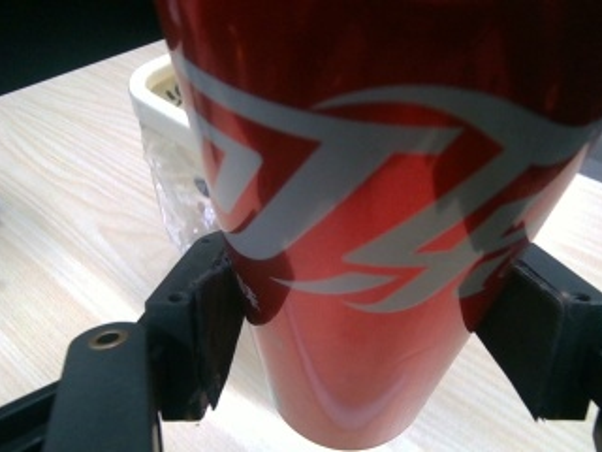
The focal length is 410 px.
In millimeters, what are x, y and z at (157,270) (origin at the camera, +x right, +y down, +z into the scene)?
(-112, 34, 323)

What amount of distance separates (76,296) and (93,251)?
0.043 metres

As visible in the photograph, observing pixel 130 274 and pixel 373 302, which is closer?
pixel 373 302

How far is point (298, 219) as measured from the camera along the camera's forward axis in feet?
0.172

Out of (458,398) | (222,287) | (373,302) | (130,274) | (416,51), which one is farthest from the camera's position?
(130,274)

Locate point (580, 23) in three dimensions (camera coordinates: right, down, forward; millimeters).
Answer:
(25, -18, 35)

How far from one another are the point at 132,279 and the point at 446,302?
0.297m

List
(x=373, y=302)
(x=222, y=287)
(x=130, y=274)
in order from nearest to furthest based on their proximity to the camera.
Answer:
(x=373, y=302) → (x=222, y=287) → (x=130, y=274)

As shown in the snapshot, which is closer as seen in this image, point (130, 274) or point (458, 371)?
point (458, 371)

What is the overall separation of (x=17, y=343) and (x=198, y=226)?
16.2 centimetres

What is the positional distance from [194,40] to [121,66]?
1.986 ft

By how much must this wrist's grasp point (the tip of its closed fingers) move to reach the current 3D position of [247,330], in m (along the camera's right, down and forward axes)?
(-0.051, 0.066, 0.174)

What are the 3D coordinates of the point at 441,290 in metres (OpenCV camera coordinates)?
(0.021, 0.010, 0.061)

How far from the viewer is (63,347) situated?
27.9cm

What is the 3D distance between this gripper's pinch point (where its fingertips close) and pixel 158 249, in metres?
0.261

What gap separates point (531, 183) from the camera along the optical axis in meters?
0.048

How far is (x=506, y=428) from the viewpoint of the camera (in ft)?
0.794

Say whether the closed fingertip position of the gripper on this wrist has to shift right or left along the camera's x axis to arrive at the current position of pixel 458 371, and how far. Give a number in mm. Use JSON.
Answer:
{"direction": "right", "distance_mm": 91}

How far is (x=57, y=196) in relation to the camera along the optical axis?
1.252 ft

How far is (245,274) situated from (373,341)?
2.5 centimetres

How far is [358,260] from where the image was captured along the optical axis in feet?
0.180

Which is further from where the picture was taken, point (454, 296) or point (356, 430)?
point (356, 430)

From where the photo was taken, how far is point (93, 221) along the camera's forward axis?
36.1cm

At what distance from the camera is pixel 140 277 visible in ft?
1.046

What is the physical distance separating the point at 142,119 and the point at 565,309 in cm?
21.7

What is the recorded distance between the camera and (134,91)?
0.723 feet

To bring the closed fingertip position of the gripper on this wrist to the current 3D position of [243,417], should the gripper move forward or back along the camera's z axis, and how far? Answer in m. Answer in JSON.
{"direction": "forward", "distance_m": 0.135}
